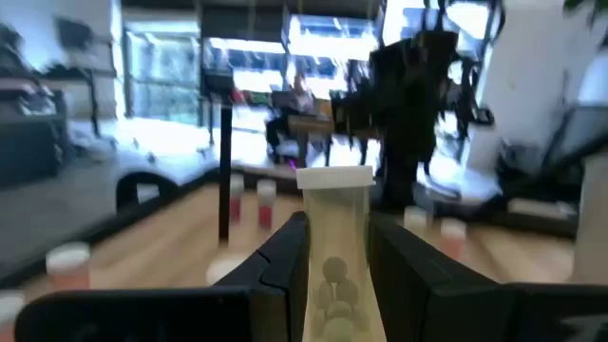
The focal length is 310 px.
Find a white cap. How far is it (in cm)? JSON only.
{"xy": [334, 178], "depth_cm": 9.8}
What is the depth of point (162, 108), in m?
3.617
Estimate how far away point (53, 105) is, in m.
2.489
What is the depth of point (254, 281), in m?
0.061
